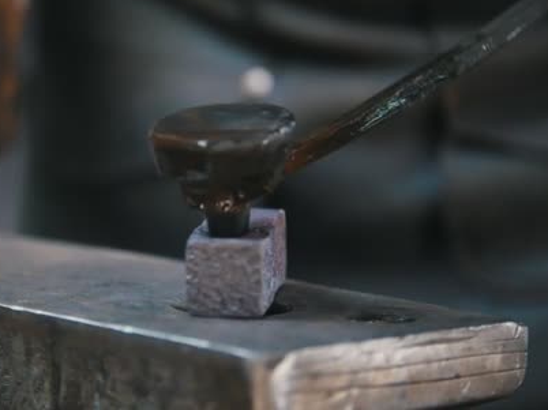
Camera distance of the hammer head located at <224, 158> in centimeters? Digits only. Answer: 67.8
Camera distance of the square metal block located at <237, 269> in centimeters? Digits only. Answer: 69.4
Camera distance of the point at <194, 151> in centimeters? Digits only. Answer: 67.9
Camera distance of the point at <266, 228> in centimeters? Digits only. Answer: 71.3
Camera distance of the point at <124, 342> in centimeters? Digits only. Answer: 68.3
